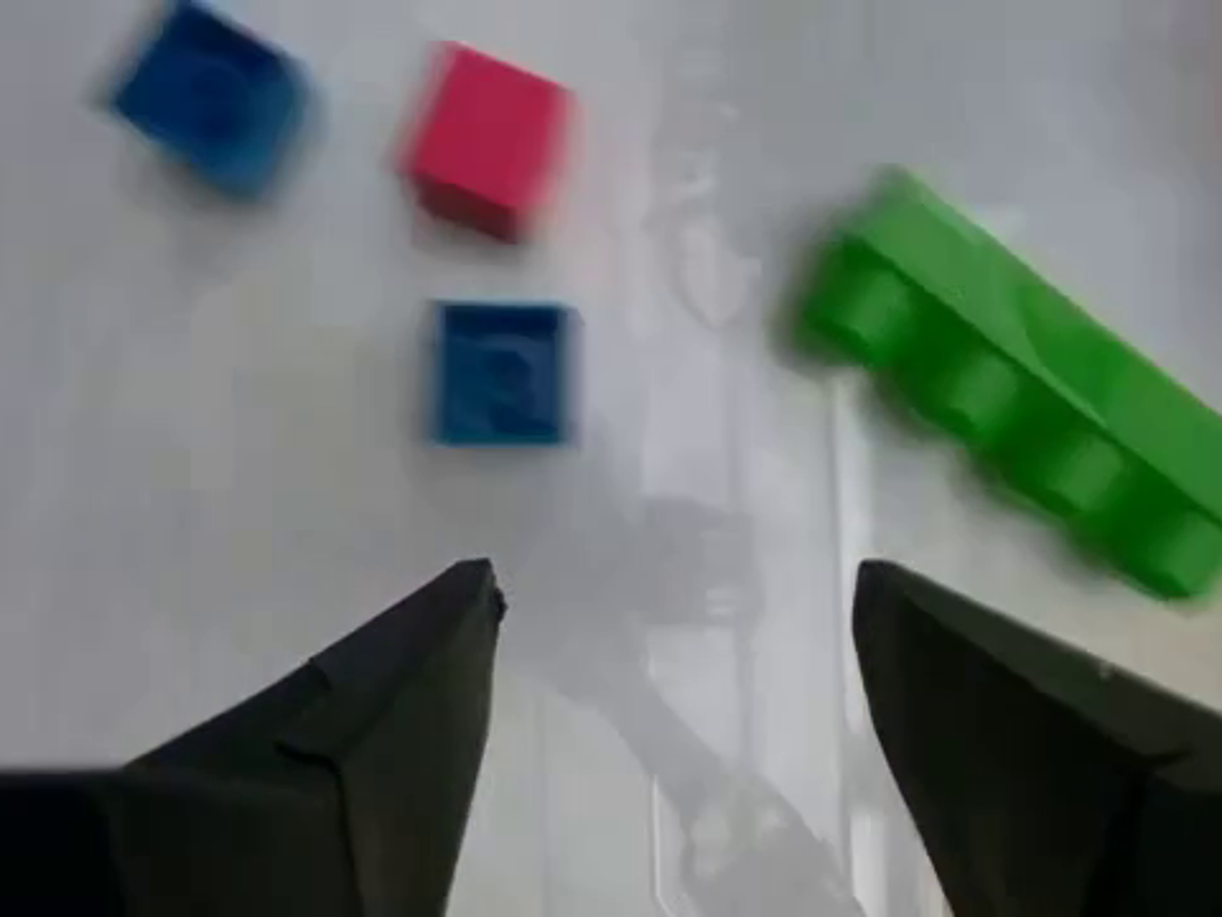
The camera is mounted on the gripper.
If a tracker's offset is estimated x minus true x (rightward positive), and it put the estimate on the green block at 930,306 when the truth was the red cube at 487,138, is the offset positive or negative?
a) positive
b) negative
a)
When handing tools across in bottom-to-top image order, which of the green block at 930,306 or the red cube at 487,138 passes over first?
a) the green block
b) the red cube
a)
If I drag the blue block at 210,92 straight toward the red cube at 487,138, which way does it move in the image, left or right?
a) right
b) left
a)
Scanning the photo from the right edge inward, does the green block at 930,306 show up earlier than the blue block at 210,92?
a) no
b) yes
b)
